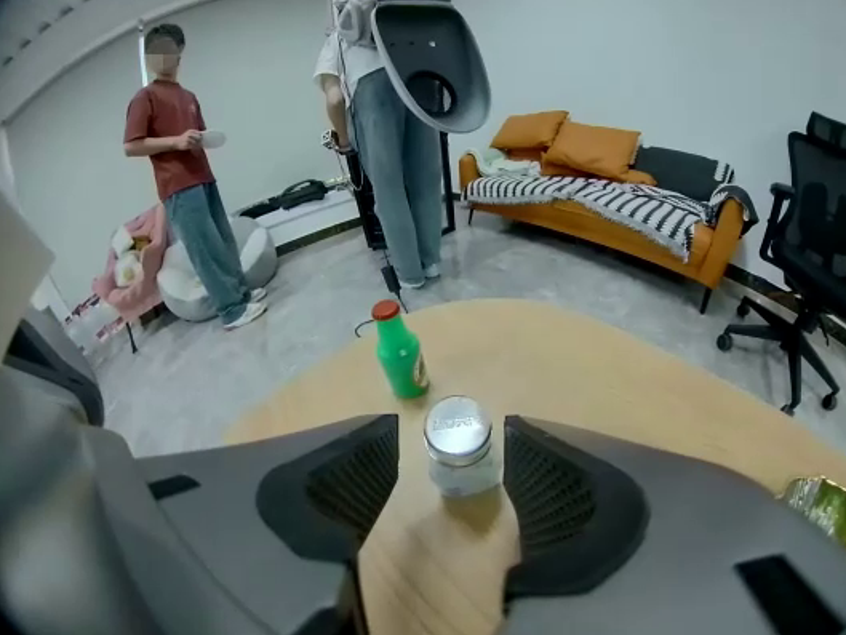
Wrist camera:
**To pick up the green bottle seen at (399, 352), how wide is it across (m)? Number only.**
0.033

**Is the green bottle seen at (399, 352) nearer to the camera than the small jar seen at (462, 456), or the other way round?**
small jar

